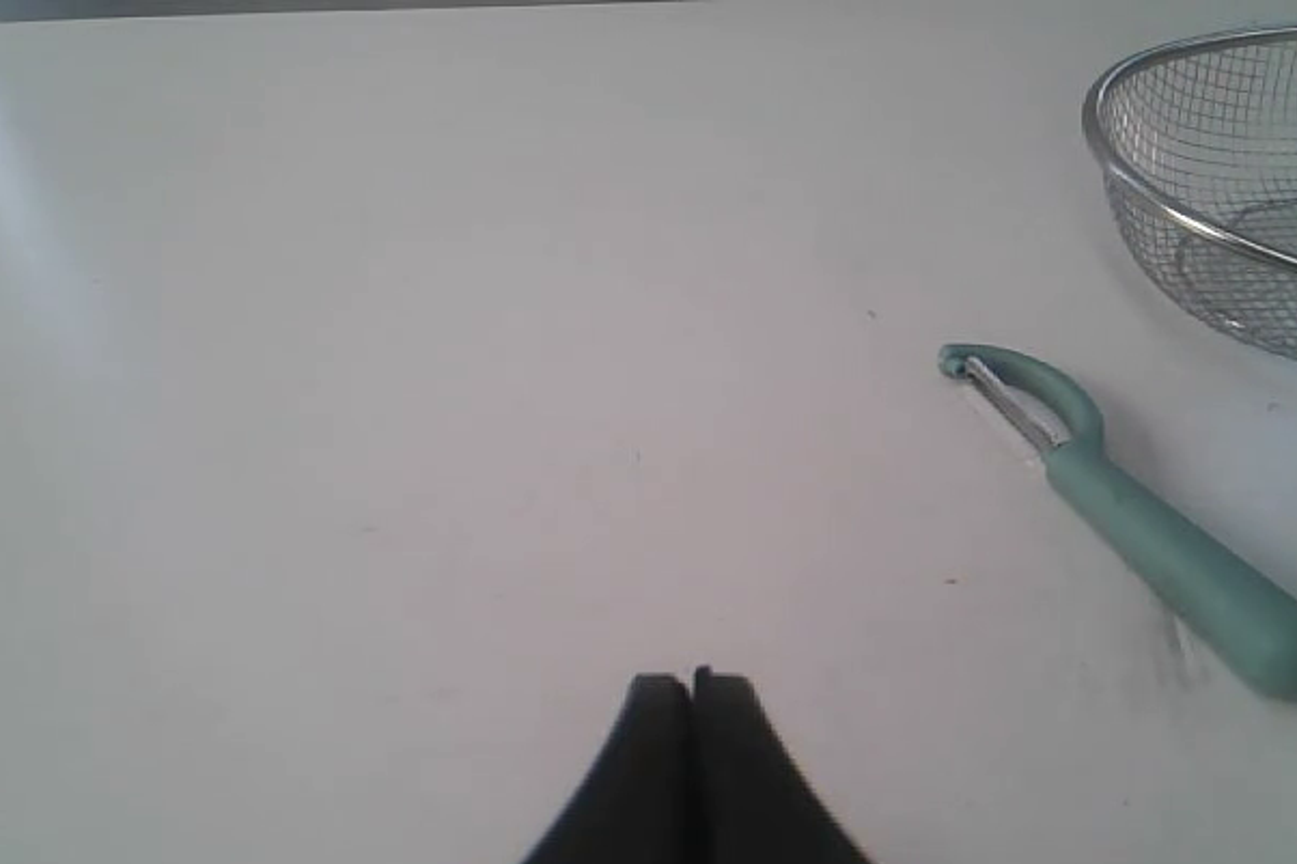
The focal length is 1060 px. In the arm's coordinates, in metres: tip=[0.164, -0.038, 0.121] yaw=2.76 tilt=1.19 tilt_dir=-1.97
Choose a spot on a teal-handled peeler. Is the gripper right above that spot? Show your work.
Teal-handled peeler: pixel (1151, 535)
Going straight down, the gripper lands: below the picture
Gap right in the picture: about 0.133 m
Gap up in the picture: about 0.138 m
Picture right, in the arm's axes = (cos(yaw), sin(yaw)) = (cos(2.76), sin(2.76)) = (-0.928, 0.372)
Picture up, in the arm's axes = (-sin(yaw), cos(yaw)) = (-0.372, -0.928)
Move = gap right * picture right + gap up * picture up = 0.133 * (-0.928, 0.372) + 0.138 * (-0.372, -0.928) = (-0.175, -0.079) m
New position = tip + move = (0.164, -0.038) + (-0.175, -0.079) = (-0.011, -0.117) m
Distance to move = sqrt((-0.175)^2 + (-0.079)^2) = 0.192 m
Lined up (within 0.02 m)? 0.192 >= 0.02, so no
